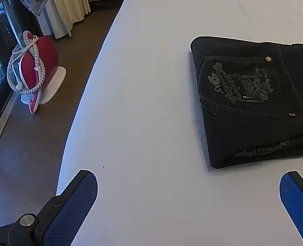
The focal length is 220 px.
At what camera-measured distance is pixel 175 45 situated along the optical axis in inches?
16.02

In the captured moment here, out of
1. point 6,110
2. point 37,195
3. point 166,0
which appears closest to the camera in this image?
point 166,0

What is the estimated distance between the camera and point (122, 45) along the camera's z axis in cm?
42.7

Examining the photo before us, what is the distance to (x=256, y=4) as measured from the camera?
50.2cm

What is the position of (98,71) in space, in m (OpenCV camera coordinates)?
(-0.096, -0.090, 0.385)

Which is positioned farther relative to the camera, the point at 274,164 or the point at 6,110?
the point at 6,110

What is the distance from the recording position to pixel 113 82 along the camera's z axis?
36.3cm

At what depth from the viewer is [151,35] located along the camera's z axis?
438mm

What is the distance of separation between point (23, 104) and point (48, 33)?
0.65m

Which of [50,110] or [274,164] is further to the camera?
[50,110]

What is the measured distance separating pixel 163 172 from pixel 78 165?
0.369 feet

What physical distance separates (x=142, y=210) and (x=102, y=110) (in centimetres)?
15.8

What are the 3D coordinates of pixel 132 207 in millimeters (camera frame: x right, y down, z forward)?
(-24, 95, 240)

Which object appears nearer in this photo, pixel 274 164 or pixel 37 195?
pixel 274 164

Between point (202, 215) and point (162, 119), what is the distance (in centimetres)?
13.9

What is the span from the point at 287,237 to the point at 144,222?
0.520 ft

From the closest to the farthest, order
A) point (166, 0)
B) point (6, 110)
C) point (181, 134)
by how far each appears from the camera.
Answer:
point (181, 134), point (166, 0), point (6, 110)

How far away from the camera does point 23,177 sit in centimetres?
105.1

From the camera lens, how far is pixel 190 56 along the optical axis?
383mm

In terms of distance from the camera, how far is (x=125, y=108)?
32.5 centimetres

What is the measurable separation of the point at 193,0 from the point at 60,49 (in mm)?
1396

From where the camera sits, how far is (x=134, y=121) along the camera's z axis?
308 millimetres

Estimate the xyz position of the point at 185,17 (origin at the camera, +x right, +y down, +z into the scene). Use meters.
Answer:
(0.072, -0.243, 0.474)
